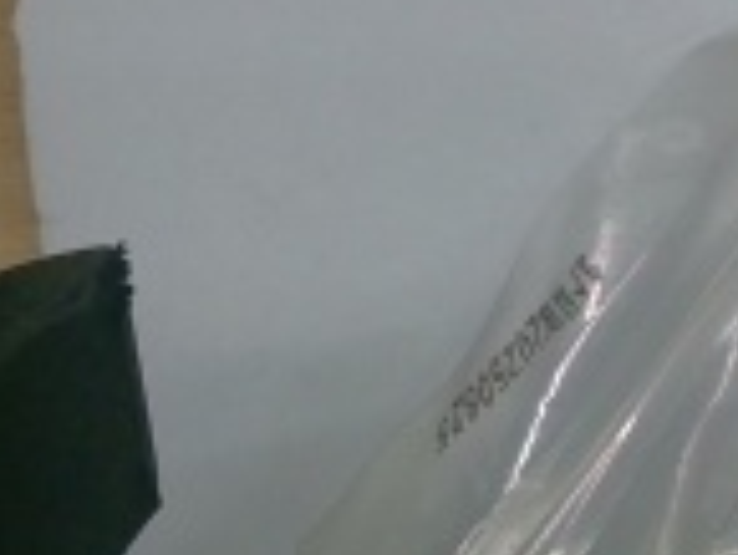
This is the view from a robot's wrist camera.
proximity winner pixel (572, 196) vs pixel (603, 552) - pixel (603, 552)
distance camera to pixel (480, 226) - 6.6 in
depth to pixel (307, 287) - 6.3 in
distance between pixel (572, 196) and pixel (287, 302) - 1.9 in
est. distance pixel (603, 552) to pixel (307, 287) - 2.2 in
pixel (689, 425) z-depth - 5.9 in
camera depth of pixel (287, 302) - 6.3 in
